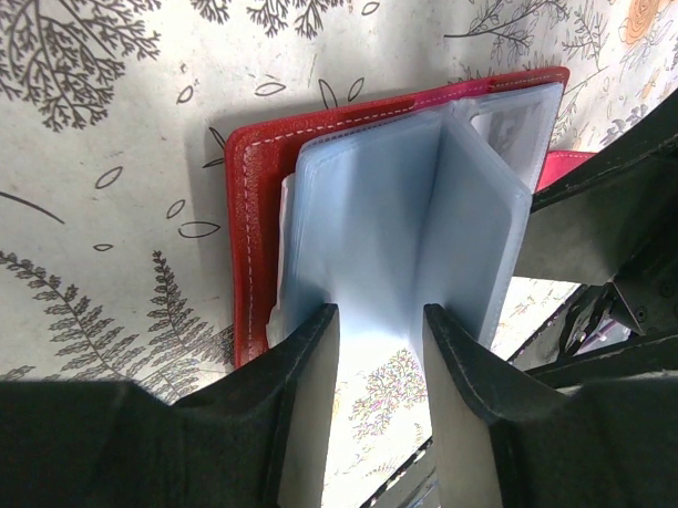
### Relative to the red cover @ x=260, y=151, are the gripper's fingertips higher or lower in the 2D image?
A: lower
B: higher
A

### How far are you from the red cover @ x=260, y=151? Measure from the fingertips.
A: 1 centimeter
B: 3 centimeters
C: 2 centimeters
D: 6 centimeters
D

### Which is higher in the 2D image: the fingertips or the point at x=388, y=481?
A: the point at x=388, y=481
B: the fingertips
B

